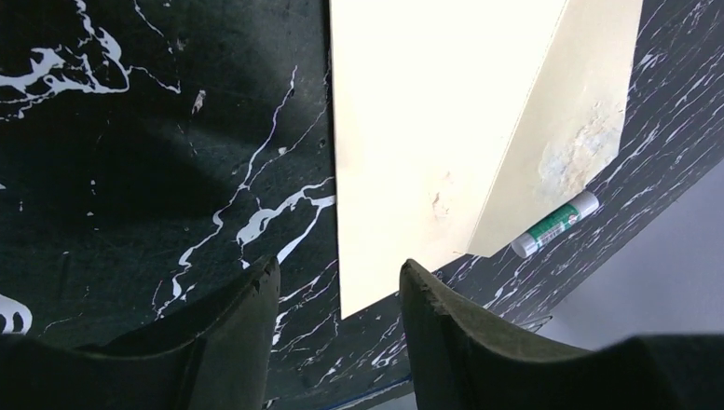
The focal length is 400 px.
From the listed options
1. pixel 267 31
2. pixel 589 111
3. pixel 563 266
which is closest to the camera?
pixel 267 31

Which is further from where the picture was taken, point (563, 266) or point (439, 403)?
point (563, 266)

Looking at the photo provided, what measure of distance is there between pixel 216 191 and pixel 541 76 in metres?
0.160

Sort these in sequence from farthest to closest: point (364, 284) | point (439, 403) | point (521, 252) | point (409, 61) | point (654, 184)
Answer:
1. point (654, 184)
2. point (521, 252)
3. point (364, 284)
4. point (409, 61)
5. point (439, 403)

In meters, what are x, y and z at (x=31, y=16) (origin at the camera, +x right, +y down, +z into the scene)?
(-0.070, -0.040, 0.082)

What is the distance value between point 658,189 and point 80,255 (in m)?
0.639

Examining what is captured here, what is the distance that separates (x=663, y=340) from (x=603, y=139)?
0.701 feet

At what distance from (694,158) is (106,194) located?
659 mm

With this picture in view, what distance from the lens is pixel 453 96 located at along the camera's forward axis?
175mm

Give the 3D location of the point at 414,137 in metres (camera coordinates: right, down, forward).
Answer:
(0.023, -0.030, 0.180)

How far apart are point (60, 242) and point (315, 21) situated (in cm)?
10.5

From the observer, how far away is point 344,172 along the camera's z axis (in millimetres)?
171

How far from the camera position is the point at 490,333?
3.12 inches

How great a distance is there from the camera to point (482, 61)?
16.9 centimetres

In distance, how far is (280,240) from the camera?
0.182 meters

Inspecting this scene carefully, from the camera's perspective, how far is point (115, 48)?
95 mm

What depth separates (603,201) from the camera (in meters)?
0.441

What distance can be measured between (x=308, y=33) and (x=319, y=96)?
0.90 inches

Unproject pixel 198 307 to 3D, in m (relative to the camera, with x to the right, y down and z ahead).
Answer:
(-0.039, 0.024, 0.092)

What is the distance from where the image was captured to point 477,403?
64 mm

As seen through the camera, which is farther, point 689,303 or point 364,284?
point 689,303

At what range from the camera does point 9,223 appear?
0.356 ft
